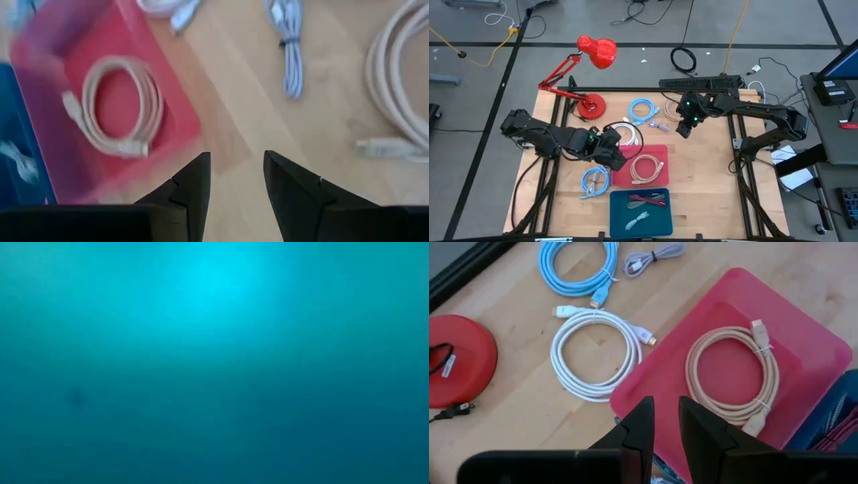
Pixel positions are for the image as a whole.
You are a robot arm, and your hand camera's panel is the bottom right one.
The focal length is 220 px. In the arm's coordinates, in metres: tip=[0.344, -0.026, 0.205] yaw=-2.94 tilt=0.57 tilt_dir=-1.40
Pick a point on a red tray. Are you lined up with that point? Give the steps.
Red tray: pixel (731, 302)
Going straight down, the gripper lands at: (650, 410)
Error right in the picture ≈ 0.131 m
Error up in the picture ≈ 0.168 m
Picture right, in the arm's axes = (cos(yaw), sin(yaw)) = (cos(-2.94), sin(-2.94)) = (-0.980, -0.200)
Picture up, in the arm's axes = (-sin(yaw), cos(yaw)) = (0.200, -0.980)
Move = error right * picture right + error up * picture up = 0.131 * (-0.980, -0.200) + 0.168 * (0.200, -0.980) = (-0.095, -0.191) m
Target = tip + move = (0.344, -0.026) + (-0.095, -0.191) = (0.249, -0.217) m
Length of the move = sqrt((-0.095)^2 + (-0.191)^2) = 0.213 m
Lined up (within 0.02 m)? 0.213 >= 0.02, so no
